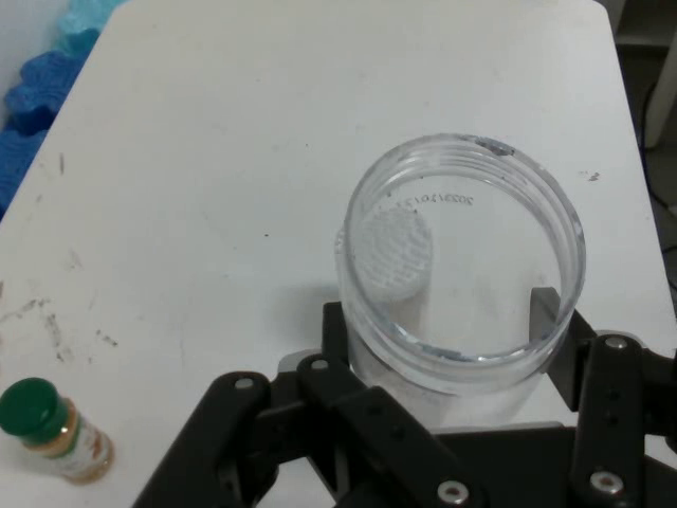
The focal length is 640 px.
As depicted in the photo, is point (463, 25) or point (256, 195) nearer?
point (256, 195)

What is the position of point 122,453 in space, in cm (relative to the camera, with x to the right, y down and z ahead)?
(-15.8, 14.5, 46.9)

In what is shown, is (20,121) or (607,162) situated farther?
(20,121)

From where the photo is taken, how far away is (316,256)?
56.0 centimetres

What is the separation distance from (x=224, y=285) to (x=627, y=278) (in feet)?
1.094

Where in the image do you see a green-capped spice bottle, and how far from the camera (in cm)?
(53,432), 39.8 cm

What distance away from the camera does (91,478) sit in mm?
455

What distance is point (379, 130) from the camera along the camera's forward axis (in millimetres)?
647

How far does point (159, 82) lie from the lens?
0.716 metres

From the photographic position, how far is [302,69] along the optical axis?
2.333 feet

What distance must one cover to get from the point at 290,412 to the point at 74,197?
21.57 inches

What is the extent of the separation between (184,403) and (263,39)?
0.447 m

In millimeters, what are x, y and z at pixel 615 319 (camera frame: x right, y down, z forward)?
(215, 51, 504)

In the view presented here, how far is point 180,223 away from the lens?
0.593m

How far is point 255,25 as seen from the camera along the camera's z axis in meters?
0.764

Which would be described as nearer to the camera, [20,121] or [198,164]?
[198,164]

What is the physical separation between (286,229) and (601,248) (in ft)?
0.894

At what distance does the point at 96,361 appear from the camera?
0.515 metres
